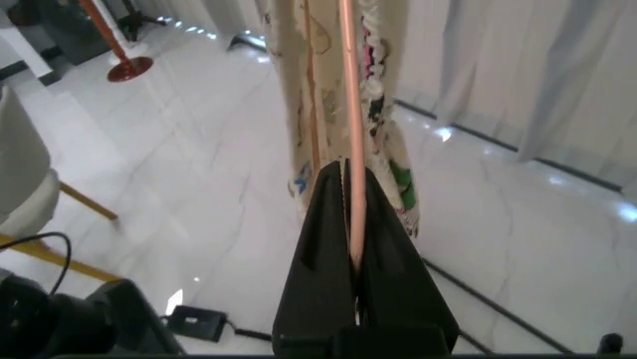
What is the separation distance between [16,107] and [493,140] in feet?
5.971

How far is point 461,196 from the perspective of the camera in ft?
4.487

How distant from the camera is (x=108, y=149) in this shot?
2082 mm

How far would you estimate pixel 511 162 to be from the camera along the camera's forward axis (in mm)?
1433

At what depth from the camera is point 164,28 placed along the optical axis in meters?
3.381

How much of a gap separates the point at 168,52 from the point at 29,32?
1332 millimetres

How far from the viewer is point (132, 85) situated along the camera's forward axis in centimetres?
264.7

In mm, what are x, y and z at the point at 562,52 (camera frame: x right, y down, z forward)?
(852, -445, 1101)

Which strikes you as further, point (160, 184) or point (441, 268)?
point (160, 184)

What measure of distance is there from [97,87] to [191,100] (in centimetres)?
111.7

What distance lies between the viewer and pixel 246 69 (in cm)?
245.1

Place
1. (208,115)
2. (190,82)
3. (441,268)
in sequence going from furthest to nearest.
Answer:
(190,82)
(208,115)
(441,268)

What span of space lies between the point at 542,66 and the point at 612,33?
0.202m

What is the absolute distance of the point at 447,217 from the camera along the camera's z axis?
131.5cm

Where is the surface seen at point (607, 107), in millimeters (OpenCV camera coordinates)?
(1024, -260, 1120)

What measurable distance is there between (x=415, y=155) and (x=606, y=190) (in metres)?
0.746

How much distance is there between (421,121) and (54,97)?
3070mm

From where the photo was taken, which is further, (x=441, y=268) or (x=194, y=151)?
(x=194, y=151)

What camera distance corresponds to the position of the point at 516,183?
4.448 ft

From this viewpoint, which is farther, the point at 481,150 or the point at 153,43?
the point at 153,43

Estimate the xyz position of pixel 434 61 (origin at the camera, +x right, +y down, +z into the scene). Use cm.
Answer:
(55.0, -55.8, 149.9)

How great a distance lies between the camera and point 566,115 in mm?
1227

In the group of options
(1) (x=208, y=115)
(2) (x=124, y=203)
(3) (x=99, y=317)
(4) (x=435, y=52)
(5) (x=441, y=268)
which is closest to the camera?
(3) (x=99, y=317)
